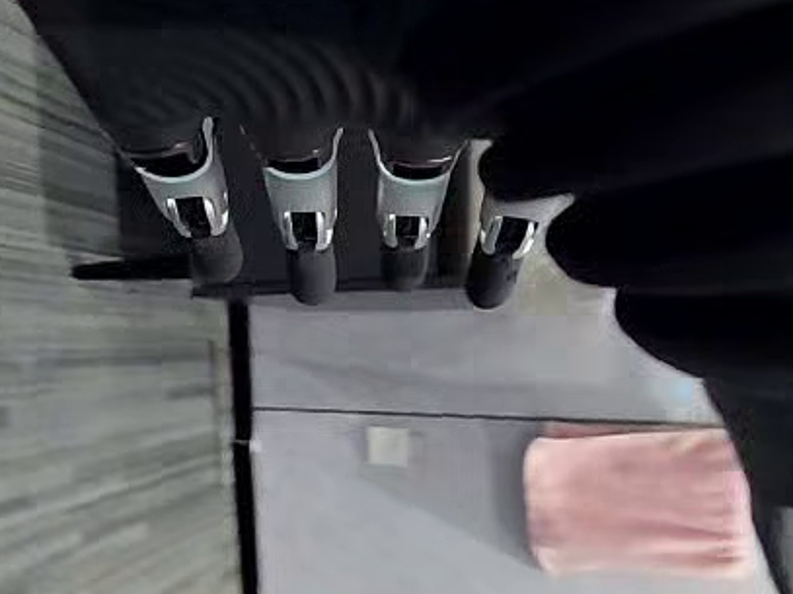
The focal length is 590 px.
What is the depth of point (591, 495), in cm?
105.9
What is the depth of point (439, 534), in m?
1.18
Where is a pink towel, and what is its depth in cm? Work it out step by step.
Location: (647, 501)
Edge pixels: (637, 567), (640, 433)
Size in the image = √((640 − 637)² + (567 − 433)²) = 134 px
Actual size ≈ 24.3 cm
Distance from the camera = focal length × actual size ÷ size in the image = 590 × 24.3 ÷ 134 = 107.0 cm
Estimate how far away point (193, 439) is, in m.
1.20
